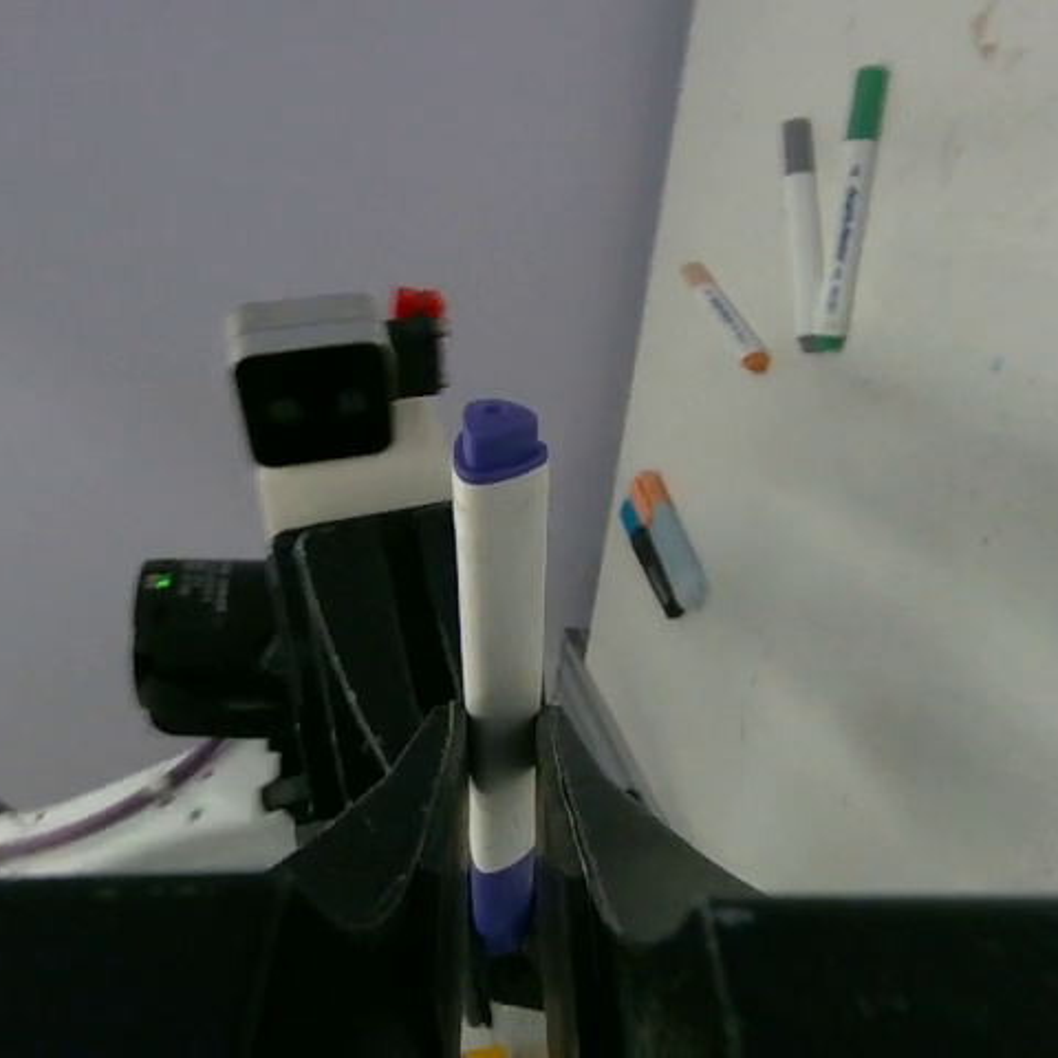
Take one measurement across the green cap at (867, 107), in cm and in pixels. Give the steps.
True size ≈ 3.1 cm
Opposite edges: (862, 140), (874, 66)
Apparent size = √((874 − 862)² + (140 − 66)²) = 75 px
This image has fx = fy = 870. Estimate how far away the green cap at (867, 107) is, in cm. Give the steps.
Distance = focal length × true size ÷ apparent size = 870 × 3.1 ÷ 75 = 36.0 cm
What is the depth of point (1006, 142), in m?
0.309
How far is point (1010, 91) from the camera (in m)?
0.307
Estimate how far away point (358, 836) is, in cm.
9.1
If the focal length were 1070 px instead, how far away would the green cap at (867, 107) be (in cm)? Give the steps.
Distance = focal length × true size ÷ apparent size = 1070 × 3.1 ÷ 75 = 44.2 cm
